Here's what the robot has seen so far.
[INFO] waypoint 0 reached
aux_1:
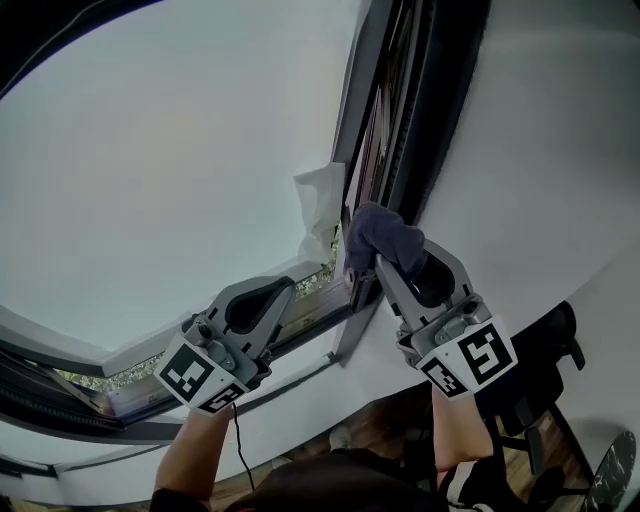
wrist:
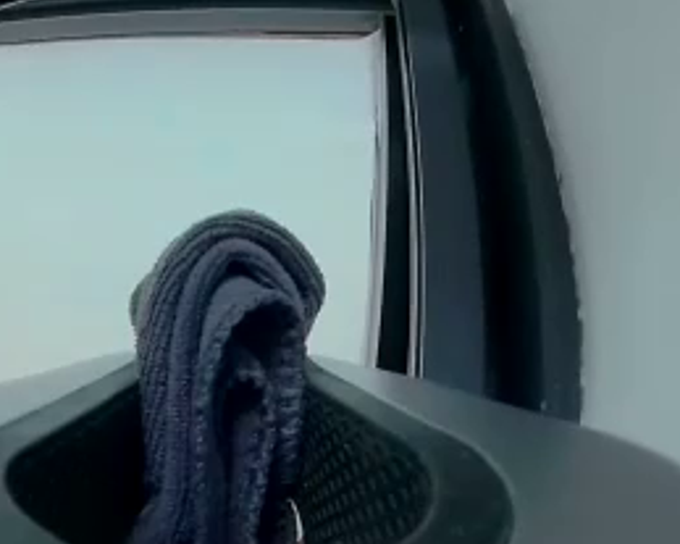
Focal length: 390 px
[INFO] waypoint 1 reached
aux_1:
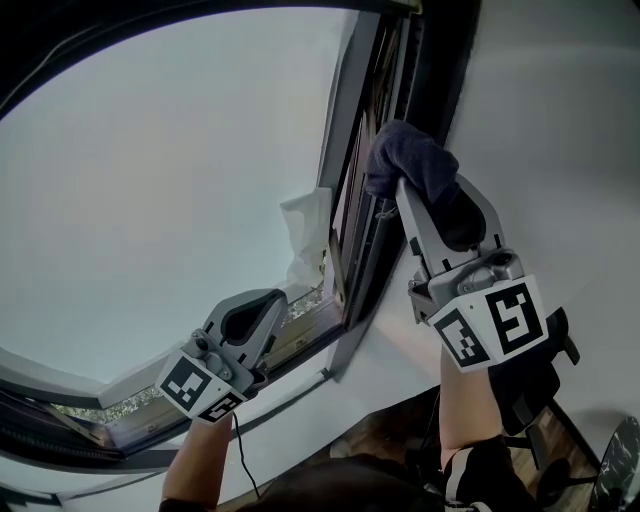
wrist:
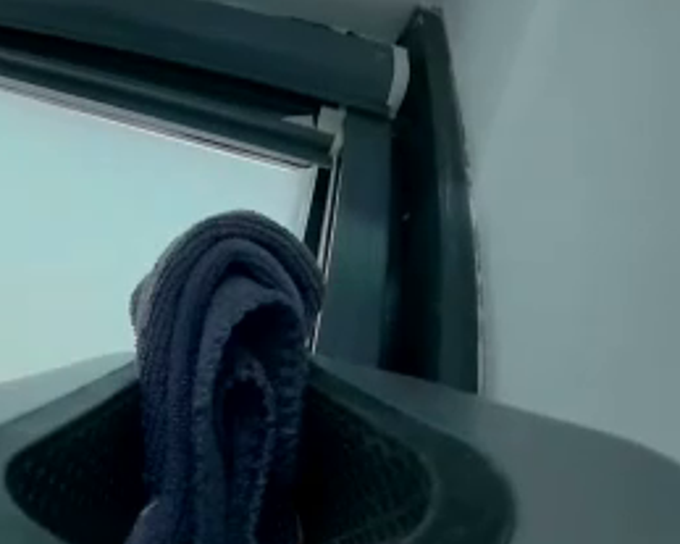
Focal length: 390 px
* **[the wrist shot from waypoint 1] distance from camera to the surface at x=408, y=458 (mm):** 77
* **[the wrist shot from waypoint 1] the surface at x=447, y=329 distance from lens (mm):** 175
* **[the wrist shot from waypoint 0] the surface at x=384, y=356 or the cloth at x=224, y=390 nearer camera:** cloth at x=224, y=390
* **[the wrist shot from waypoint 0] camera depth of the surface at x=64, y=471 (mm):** 62
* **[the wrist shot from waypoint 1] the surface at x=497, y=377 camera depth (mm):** 160
